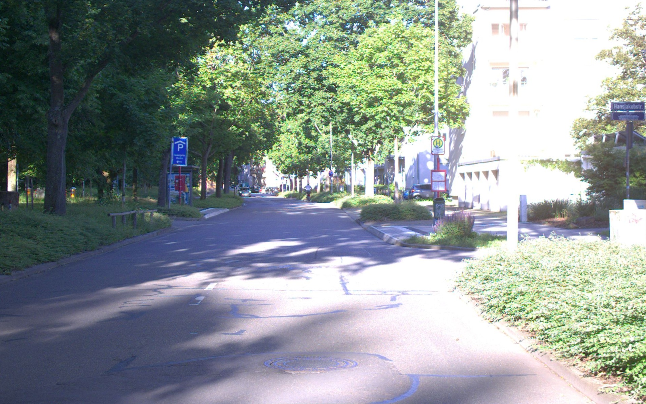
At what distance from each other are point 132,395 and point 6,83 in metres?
27.4

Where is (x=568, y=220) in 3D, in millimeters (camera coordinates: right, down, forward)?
(7952, 704, 37026)

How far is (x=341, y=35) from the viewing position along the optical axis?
6936 cm

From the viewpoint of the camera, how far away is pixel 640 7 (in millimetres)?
57388

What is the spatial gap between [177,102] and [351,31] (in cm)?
2610

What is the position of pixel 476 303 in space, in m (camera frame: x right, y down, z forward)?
(1.98, 1.34, 14.73)

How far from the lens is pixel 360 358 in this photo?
32.6ft

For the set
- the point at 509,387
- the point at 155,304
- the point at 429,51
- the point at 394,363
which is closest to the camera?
the point at 509,387

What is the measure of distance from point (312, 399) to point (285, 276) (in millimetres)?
10721

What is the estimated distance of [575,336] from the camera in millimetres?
9718

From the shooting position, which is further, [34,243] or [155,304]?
[34,243]

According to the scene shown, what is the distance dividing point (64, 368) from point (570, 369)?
4.14m

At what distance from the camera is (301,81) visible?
222 feet

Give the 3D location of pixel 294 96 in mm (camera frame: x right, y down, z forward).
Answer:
(-1534, -5873, 67128)

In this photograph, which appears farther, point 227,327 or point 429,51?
point 429,51

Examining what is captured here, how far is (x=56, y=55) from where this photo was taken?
29624 millimetres

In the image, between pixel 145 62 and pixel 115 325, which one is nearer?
pixel 115 325

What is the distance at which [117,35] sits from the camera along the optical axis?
99.5 feet

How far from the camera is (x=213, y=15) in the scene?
2723 centimetres

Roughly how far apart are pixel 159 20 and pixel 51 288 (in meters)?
11.6

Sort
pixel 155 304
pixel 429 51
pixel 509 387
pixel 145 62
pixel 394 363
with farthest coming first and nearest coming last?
1. pixel 429 51
2. pixel 145 62
3. pixel 155 304
4. pixel 394 363
5. pixel 509 387

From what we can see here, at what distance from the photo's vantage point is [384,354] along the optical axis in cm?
1025

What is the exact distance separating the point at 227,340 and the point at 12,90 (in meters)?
25.7
